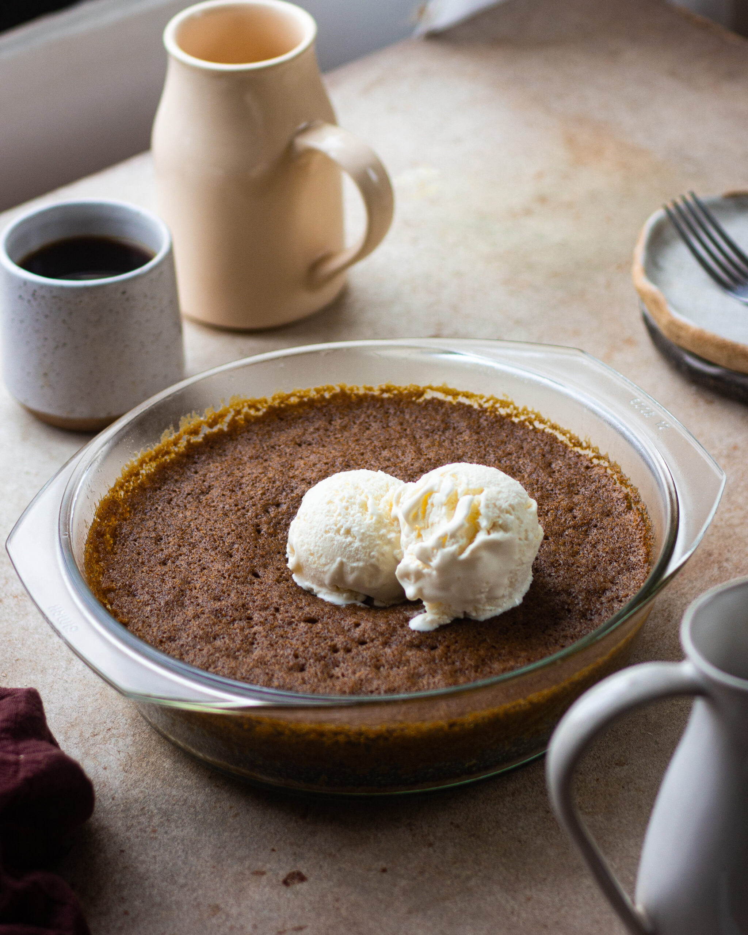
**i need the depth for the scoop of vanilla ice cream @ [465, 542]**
56.1 centimetres

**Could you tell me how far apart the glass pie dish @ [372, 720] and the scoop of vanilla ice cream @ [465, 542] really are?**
8.2 centimetres

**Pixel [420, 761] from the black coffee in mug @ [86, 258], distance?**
32.4 centimetres

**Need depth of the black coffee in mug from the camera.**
72.8 centimetres

